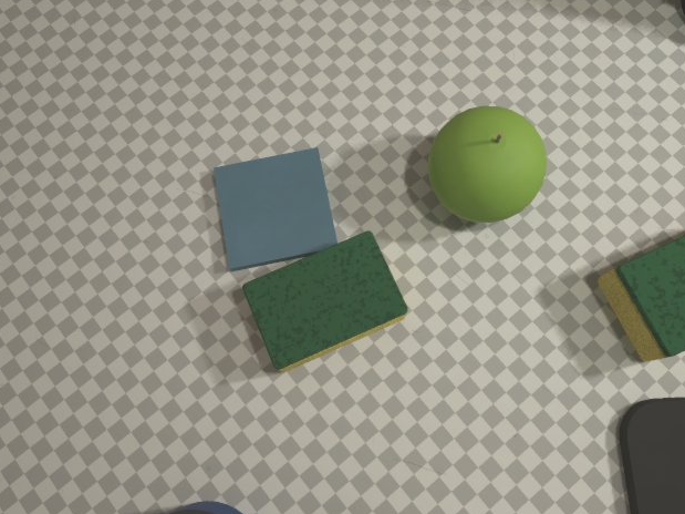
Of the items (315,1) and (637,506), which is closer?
(637,506)

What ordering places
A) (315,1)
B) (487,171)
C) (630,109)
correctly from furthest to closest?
(315,1) > (630,109) > (487,171)

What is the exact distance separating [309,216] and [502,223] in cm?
14.0

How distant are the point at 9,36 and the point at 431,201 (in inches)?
14.32

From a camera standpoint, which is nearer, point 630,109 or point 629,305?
point 629,305

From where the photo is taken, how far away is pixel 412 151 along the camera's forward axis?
0.458 meters

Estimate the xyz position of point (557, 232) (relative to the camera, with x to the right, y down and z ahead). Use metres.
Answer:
(0.154, -0.018, 0.438)

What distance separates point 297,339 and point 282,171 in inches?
5.08

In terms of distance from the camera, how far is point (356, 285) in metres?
0.402

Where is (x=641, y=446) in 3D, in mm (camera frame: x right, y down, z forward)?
(191, 121, 389)

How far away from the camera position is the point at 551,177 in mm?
449

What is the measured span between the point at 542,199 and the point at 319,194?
0.163m

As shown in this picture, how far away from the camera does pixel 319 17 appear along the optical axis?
491 mm

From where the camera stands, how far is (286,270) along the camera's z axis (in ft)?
1.331

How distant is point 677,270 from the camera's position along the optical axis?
388 mm

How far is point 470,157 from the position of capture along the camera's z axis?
381mm

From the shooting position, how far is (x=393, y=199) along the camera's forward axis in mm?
449
